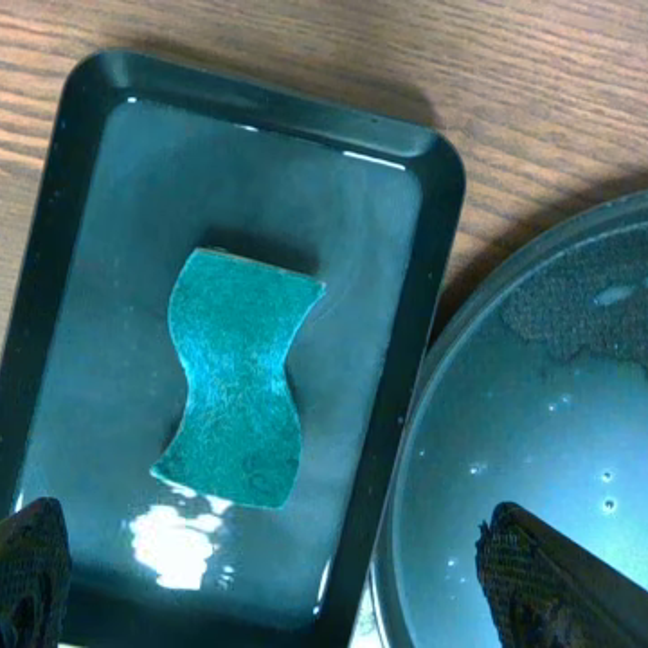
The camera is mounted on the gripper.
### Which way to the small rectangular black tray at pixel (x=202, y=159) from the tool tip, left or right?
Left.

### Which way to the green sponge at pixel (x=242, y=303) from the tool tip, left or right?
Left.

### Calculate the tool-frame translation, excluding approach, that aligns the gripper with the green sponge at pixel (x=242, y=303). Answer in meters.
Left: 0.015 meters, down: 0.039 meters.

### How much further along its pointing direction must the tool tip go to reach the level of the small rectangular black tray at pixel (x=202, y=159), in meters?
0.237 meters.

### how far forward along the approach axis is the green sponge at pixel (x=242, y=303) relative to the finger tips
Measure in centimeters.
17.9 centimeters.

